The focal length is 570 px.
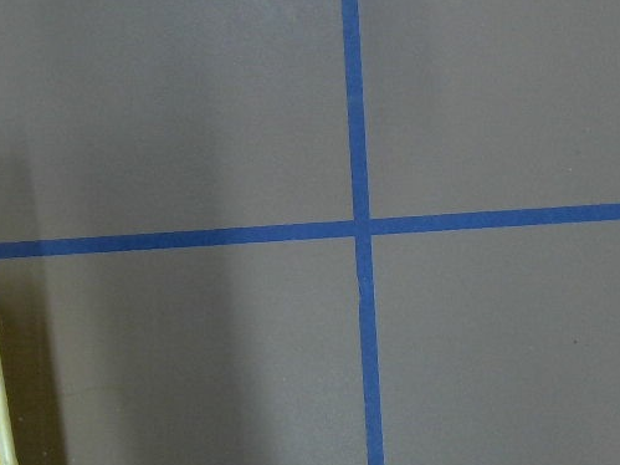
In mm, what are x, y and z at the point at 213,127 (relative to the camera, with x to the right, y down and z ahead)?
(-60, -65, 352)

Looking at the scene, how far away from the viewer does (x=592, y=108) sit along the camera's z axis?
35.6cm

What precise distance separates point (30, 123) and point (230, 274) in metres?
0.157

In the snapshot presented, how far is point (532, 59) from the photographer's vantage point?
0.354m

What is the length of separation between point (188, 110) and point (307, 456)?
22.9cm

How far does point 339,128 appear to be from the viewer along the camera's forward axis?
1.161 feet

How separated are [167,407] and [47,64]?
22.7cm

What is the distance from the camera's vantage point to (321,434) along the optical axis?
1.196 feet

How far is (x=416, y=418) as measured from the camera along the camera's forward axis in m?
0.366

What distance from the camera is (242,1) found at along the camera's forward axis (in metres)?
0.347

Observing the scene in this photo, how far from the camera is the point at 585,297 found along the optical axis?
36.4 centimetres

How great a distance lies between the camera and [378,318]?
36.2 centimetres

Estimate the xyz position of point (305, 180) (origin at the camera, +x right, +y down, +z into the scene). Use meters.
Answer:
(-0.003, -0.032, 0.355)

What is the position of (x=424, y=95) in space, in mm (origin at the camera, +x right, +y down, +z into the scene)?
(70, -85, 354)

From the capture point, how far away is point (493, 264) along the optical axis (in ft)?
1.185

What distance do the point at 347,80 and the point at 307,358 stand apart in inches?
6.88

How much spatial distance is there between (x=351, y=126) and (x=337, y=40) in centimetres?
5.3

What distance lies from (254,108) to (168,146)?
5.8cm
